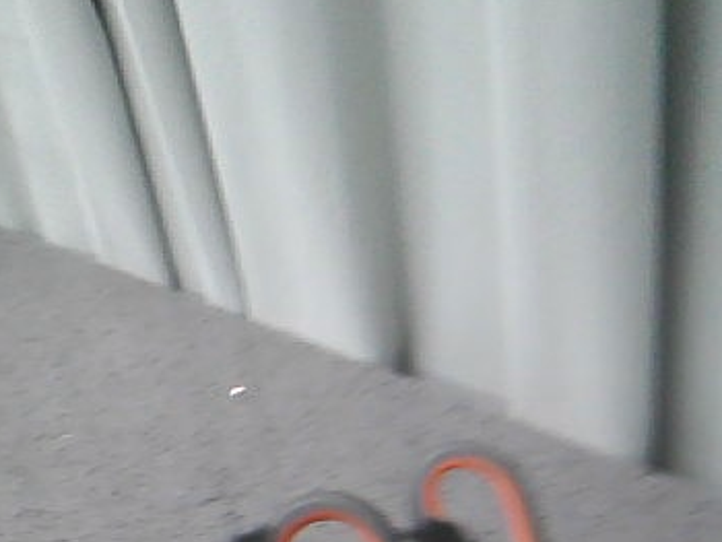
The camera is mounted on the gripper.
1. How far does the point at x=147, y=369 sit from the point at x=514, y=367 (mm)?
~221 mm
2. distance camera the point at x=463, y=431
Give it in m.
~0.510 m
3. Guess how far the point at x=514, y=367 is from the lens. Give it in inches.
~19.6 in
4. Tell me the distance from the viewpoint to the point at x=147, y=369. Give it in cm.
~58.8 cm
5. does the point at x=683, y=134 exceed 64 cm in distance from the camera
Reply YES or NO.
NO
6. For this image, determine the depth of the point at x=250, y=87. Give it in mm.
~506 mm
